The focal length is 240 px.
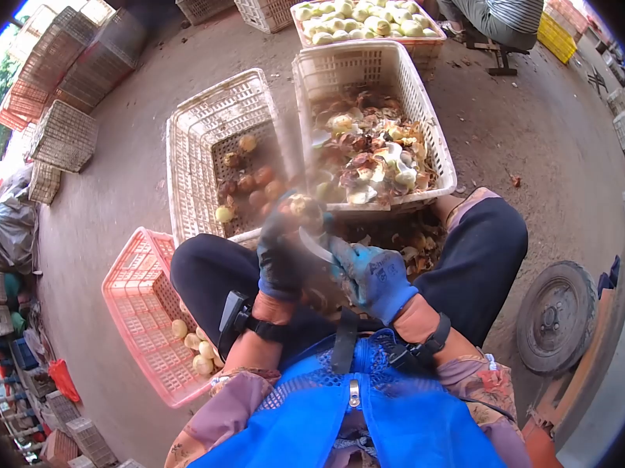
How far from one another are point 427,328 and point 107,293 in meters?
0.93

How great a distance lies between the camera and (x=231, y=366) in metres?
0.33

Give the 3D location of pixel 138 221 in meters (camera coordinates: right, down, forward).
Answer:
(-0.802, -0.060, 0.897)

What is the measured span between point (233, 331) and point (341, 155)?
0.45 m

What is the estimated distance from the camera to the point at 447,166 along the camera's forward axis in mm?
466

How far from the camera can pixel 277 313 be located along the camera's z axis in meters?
0.35

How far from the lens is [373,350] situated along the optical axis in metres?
0.32

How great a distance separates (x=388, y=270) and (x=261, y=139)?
734 millimetres

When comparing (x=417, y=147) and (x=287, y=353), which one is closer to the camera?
(x=287, y=353)

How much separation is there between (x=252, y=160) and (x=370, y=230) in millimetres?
488

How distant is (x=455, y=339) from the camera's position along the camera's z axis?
0.896 feet

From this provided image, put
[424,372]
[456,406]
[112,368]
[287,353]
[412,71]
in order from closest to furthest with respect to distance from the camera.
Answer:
[456,406]
[424,372]
[287,353]
[412,71]
[112,368]

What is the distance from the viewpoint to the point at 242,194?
779 millimetres

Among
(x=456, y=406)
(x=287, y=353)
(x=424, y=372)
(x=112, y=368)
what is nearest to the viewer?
(x=456, y=406)

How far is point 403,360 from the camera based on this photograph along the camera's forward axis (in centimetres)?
27.0

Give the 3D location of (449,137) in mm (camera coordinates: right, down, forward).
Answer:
(500, -353, 720)

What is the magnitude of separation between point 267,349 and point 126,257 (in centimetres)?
60.7

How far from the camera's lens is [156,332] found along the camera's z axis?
0.70 m

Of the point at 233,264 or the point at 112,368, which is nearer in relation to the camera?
the point at 233,264

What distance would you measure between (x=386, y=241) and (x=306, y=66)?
61.3 centimetres

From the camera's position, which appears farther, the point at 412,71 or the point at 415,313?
the point at 412,71

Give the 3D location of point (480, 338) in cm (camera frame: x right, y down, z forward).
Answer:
(30.1, 18.3, 32.0)

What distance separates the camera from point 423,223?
706 millimetres
